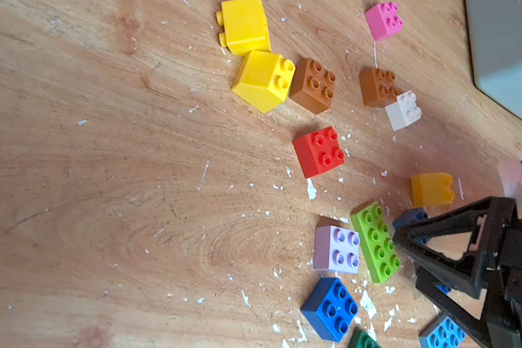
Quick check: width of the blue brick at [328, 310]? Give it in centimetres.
4.0
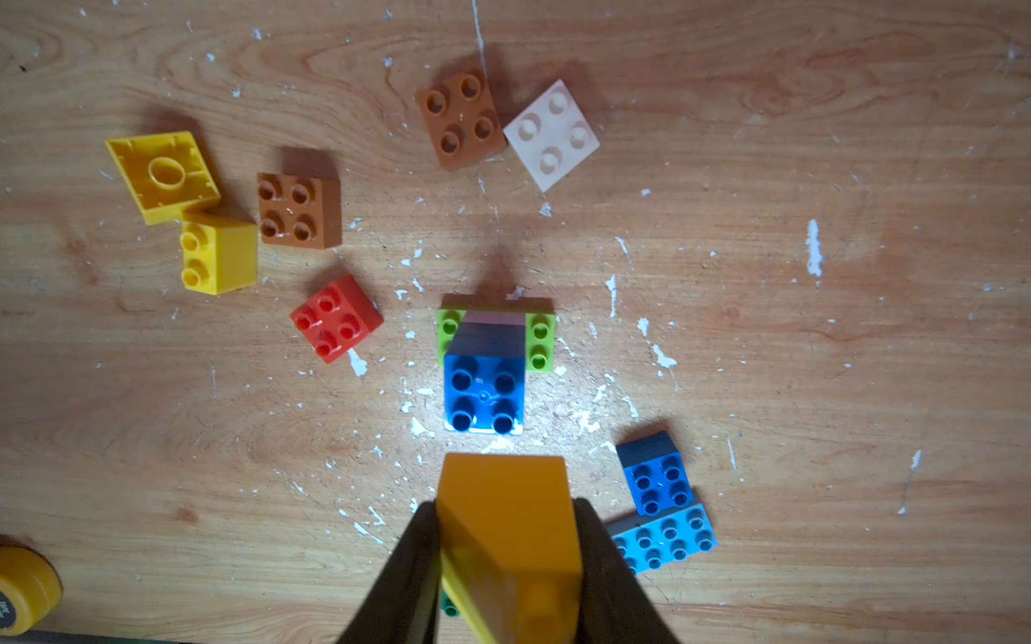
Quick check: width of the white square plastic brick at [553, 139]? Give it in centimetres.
3.2
